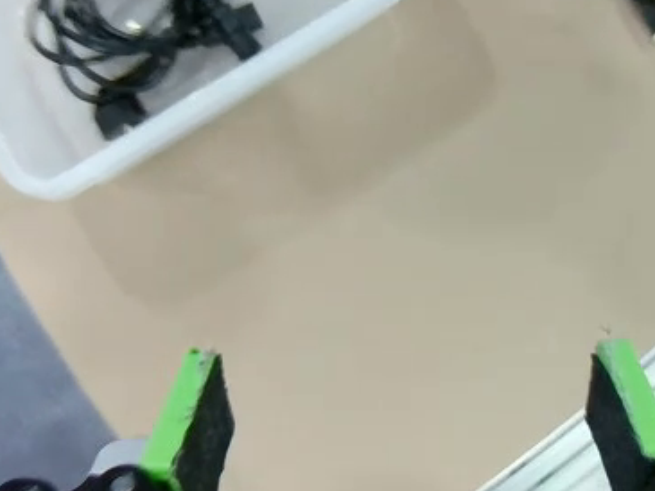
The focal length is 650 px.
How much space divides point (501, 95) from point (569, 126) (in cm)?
6.2

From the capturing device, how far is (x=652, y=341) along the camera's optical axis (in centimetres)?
49.0

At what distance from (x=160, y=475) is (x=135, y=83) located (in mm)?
387

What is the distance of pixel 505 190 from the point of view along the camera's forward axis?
1.605ft

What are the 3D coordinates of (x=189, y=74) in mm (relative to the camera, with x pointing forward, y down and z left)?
(478, -129, 108)

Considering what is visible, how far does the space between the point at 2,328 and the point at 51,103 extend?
3.590 feet

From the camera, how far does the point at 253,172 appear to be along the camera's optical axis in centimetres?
48.7

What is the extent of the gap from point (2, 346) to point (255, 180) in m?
1.169

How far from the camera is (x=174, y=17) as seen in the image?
435 millimetres

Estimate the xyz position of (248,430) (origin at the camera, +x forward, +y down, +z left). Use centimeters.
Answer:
(48.6, 14.3, 6.3)

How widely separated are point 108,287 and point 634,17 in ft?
1.603

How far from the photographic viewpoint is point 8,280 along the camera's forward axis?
1375 millimetres

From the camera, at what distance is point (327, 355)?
19.18 inches

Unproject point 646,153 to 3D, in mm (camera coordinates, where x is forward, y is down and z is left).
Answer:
(490, -75, -264)

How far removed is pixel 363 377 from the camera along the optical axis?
0.487m

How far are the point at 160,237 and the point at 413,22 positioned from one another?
259 mm

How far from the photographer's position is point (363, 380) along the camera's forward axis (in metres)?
0.487

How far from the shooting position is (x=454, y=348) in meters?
0.488
